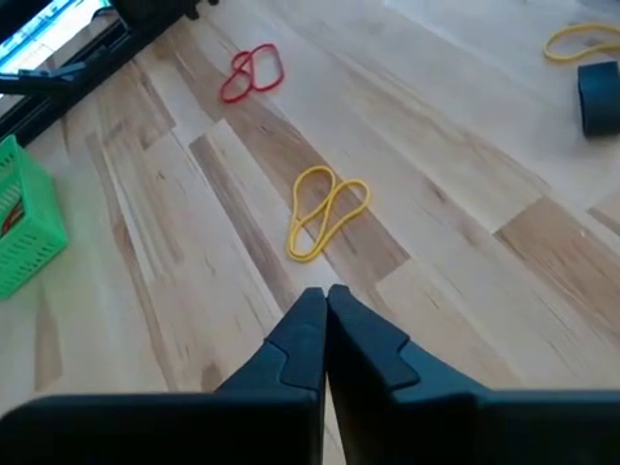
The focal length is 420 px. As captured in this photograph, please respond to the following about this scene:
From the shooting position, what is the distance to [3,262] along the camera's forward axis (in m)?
0.36

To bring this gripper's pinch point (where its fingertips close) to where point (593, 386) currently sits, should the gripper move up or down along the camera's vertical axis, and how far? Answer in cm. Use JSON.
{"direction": "down", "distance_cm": 5.3}

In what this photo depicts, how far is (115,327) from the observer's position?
327 millimetres

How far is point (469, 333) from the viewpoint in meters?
0.23

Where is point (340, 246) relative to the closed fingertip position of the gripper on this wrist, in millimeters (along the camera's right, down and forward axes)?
(15, -10, 175)

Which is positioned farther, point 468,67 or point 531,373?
point 468,67

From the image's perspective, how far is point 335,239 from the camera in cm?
28.9

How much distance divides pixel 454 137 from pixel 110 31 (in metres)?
0.49

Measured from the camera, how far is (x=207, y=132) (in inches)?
15.58

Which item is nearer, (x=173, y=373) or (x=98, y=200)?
(x=173, y=373)

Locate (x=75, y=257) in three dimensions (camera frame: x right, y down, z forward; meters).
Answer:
(-0.223, 0.024, 0.385)

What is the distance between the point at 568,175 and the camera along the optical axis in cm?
24.9

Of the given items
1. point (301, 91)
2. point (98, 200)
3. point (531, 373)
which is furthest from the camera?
point (98, 200)

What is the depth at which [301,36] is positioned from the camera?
0.41 metres

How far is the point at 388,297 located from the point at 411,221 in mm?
53

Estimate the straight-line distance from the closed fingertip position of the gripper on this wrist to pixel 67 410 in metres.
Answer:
0.08

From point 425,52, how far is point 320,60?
9.4cm

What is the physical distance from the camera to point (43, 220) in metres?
0.37

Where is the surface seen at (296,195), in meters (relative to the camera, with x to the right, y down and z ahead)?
(-0.011, -0.028, 0.319)

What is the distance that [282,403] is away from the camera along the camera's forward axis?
34 millimetres

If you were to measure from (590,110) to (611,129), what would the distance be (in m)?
0.02

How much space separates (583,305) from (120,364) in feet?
0.99

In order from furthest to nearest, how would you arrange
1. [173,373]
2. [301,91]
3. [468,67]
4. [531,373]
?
[301,91], [468,67], [173,373], [531,373]

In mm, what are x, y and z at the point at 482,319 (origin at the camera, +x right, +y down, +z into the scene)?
(93, 47, 231)

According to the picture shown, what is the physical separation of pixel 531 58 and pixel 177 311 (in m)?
0.31

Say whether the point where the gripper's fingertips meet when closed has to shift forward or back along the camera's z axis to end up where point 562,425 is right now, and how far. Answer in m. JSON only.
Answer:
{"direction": "back", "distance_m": 0.074}

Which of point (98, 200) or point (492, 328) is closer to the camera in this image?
point (492, 328)
